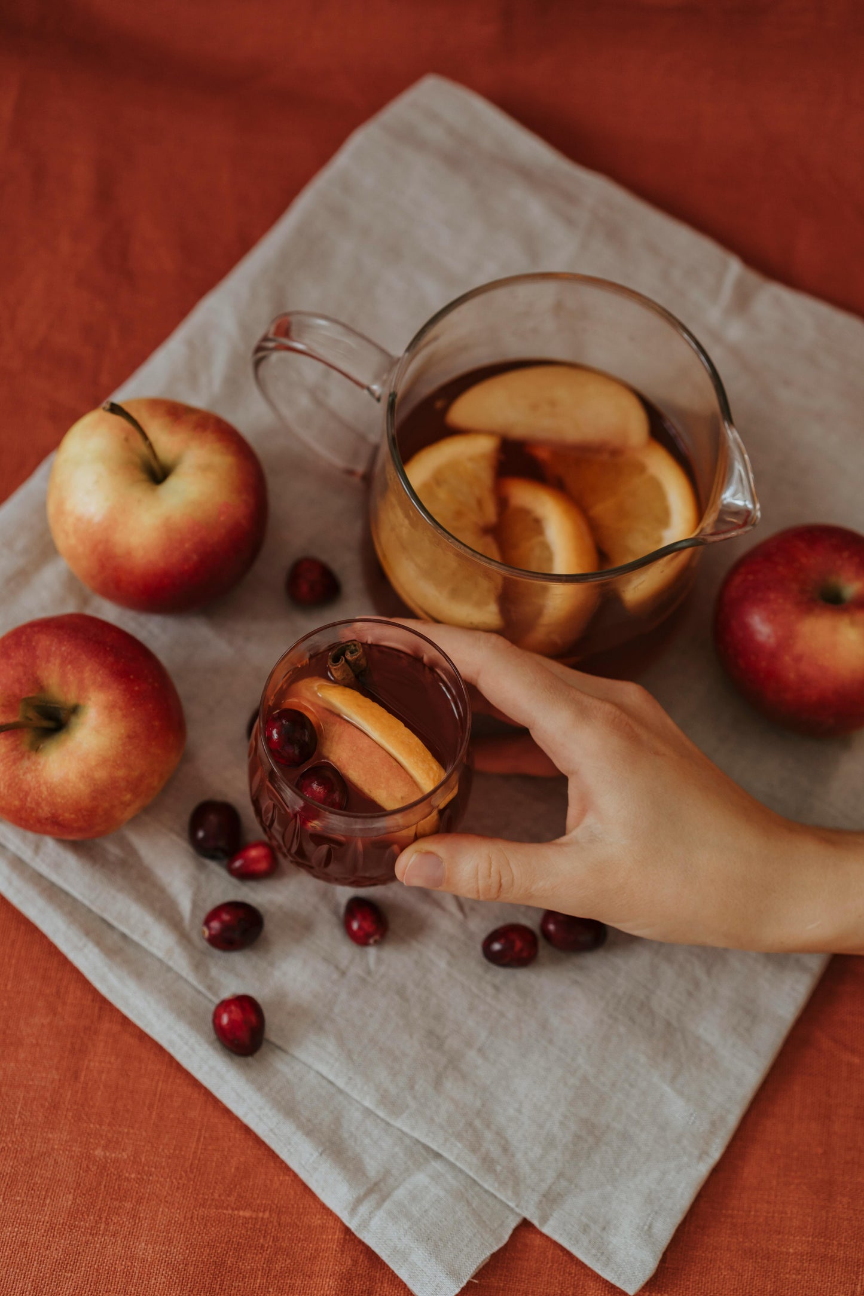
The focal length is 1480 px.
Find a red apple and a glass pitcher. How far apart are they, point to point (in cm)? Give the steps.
Red apple: pixel (157, 503), depth ≈ 52.7 cm
Glass pitcher: pixel (517, 340), depth ≈ 56.4 cm
Difference in the image plane ≈ 14.6 cm
Depth difference = 56.4 − 52.7 = 3.7 cm
Straight-line distance = √(difference in the image plane² + depth difference²) = √(14.6² + 3.7²) = 15.1 cm
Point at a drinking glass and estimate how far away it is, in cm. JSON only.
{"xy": [347, 830], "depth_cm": 45.6}
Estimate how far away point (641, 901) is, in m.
0.49
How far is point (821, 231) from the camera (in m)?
0.67
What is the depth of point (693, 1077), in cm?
51.4
